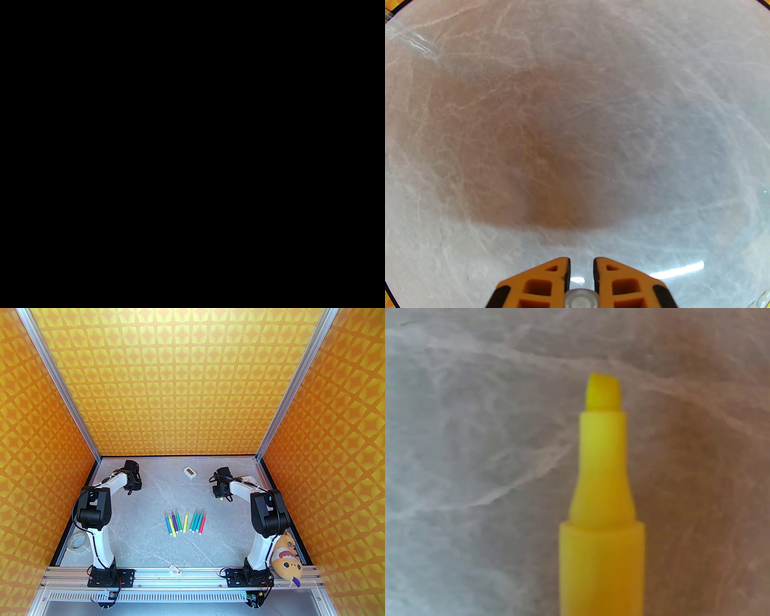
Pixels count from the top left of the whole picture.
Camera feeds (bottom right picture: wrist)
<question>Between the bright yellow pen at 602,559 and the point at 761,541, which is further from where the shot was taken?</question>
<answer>the point at 761,541</answer>
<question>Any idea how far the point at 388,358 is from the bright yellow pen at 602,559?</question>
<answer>3.3 in</answer>
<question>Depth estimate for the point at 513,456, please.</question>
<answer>4.1 in</answer>
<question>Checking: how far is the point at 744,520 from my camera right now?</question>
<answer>4.2 in</answer>
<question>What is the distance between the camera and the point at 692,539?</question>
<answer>4.2 in</answer>
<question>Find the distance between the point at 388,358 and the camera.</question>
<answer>4.1 in</answer>
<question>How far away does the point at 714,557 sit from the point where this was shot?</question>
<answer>4.2 in</answer>
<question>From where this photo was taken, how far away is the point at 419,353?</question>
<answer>4.1 in</answer>
